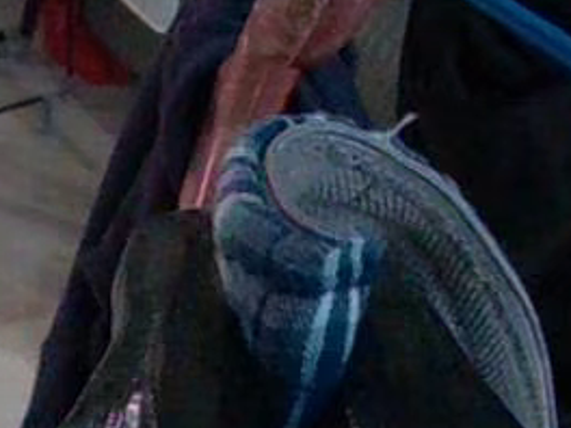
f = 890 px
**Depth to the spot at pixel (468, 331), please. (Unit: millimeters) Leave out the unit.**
99

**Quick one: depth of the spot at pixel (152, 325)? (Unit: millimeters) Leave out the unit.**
66

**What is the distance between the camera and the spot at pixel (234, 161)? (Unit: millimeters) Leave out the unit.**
84

